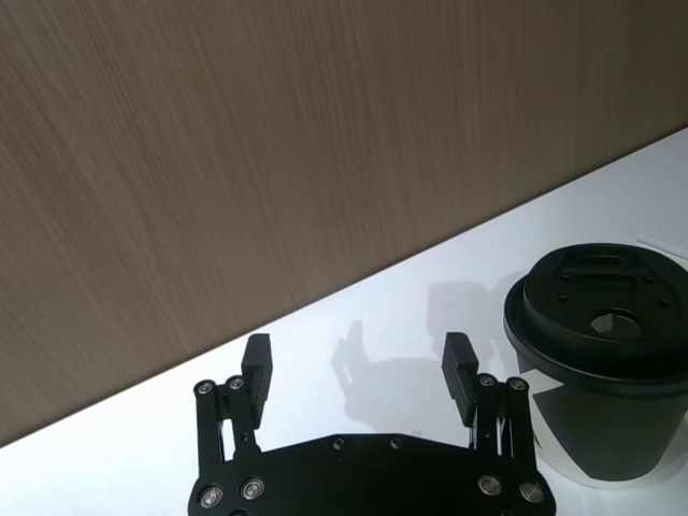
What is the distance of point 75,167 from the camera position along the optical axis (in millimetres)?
285

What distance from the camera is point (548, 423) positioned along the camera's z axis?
216 millimetres

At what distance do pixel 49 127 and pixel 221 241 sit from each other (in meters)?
0.14

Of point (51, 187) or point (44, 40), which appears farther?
point (51, 187)

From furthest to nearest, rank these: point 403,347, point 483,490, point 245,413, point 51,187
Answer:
point 403,347, point 51,187, point 245,413, point 483,490

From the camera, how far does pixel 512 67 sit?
421mm

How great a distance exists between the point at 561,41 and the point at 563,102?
0.07m

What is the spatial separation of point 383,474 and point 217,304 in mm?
295

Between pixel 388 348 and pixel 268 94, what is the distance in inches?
8.74

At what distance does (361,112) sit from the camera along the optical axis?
14.43 inches

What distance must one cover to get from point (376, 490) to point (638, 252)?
177mm

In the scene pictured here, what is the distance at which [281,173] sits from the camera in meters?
0.36

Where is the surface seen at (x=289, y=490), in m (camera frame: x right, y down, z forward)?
(-0.014, 0.059, 0.107)

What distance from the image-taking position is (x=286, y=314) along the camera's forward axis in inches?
16.47

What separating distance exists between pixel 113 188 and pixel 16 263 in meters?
0.08

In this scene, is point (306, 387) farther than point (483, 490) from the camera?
Yes

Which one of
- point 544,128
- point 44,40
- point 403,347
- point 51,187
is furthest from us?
point 544,128

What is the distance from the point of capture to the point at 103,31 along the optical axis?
26.3 cm

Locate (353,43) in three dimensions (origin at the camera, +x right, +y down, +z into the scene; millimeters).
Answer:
(8, -174, 338)

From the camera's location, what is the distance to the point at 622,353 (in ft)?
0.53

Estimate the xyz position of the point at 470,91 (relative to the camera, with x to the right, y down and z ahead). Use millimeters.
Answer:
(124, -164, 410)

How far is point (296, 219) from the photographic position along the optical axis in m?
0.38

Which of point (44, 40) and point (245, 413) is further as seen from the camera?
point (44, 40)
